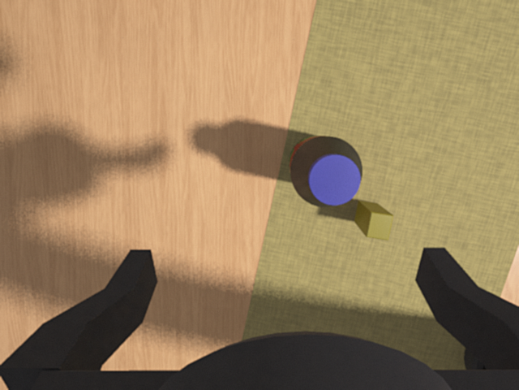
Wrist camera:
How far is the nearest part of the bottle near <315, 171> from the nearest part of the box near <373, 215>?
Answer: about 0.033 m
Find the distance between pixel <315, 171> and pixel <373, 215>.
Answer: about 0.120 m
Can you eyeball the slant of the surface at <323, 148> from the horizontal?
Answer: about 67°
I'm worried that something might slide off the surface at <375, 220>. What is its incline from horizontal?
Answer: about 1°
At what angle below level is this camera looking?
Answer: about 80°
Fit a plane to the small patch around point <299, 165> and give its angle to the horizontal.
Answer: about 67°
